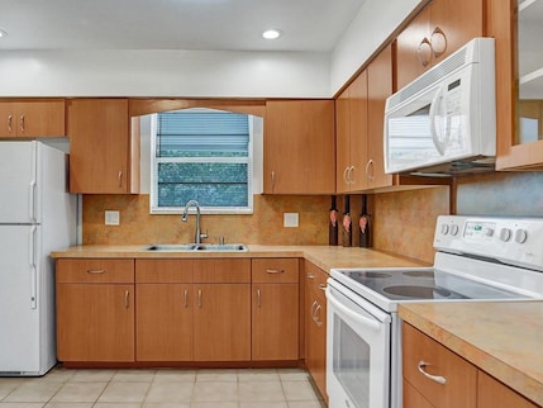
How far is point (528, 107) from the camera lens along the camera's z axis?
4.47 ft

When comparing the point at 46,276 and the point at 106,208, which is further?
the point at 106,208

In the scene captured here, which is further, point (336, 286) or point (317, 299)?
point (317, 299)

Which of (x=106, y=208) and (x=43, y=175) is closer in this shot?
(x=43, y=175)

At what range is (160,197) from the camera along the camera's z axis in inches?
142

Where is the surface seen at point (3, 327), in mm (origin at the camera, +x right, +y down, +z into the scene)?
(-1843, 846, 2730)

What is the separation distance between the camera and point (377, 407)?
1.42m

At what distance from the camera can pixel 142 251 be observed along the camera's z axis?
118 inches

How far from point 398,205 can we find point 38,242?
96.8 inches

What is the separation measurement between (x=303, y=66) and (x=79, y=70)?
178cm

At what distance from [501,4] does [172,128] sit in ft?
8.99

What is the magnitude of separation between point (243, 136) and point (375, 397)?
2654 millimetres

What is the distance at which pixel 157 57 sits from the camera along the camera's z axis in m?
3.34

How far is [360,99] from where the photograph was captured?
9.05ft

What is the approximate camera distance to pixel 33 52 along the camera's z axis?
10.6 feet

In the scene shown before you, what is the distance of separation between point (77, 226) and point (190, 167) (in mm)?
1081

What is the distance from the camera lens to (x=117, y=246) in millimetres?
3387

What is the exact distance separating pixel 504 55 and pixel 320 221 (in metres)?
2.35

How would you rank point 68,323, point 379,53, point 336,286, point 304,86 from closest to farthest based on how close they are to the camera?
point 336,286 < point 379,53 < point 68,323 < point 304,86

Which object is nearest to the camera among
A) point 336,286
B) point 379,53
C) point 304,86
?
point 336,286

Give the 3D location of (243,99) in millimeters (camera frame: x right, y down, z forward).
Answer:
(-234, -847, 3447)

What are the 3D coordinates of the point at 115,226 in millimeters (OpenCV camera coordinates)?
(-1342, 191, 3523)

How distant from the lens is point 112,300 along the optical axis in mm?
2940
